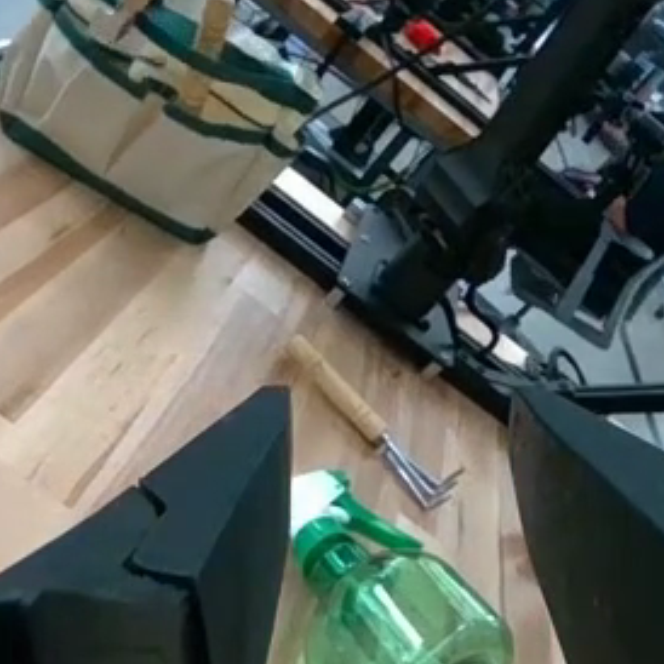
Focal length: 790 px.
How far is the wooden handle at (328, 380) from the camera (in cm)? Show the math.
True span ≈ 9.6 cm
Edge pixels: (290, 341), (382, 437)
Apparent span = √((382 - 290)² + (437 - 341)²) = 133 px
Depth = focal length × true span / apparent span = 790 × 9.6 / 133 = 57.0 cm
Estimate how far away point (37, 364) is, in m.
0.42
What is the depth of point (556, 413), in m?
0.09
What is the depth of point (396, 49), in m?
1.74
